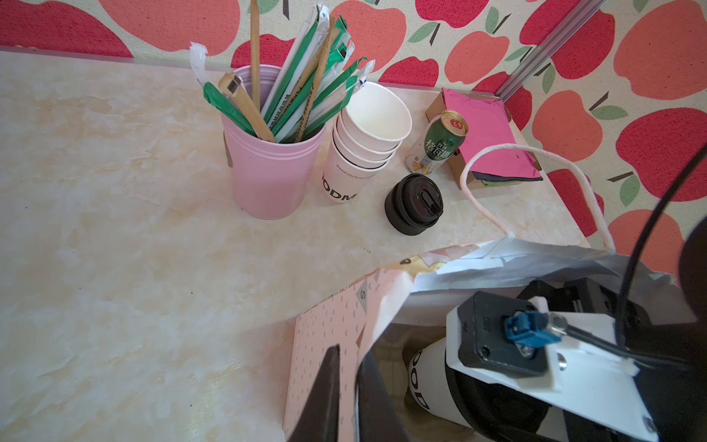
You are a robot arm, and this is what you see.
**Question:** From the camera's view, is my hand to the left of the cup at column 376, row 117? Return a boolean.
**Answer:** true

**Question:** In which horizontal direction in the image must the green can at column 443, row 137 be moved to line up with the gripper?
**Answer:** left

